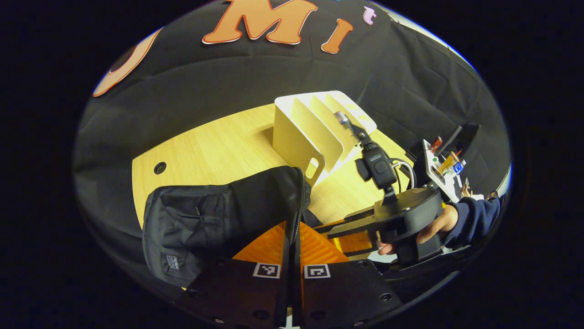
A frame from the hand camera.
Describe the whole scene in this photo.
A fisheye view shows a light wooden table with a white upright organizer and a black fabric bag, in front of a dark cloth backdrop with large colorful letters. Orange and black gripper fingers with printed square markers reach in from the bottom. On the right, a person's hand holds another black device.

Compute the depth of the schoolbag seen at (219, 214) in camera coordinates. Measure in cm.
30.9

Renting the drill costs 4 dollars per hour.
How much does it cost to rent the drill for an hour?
Renting the drill costs 4 dollars per hour.

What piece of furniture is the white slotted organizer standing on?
Table

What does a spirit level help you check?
Whether a surface is level

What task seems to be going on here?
Handling a black bag with grippers

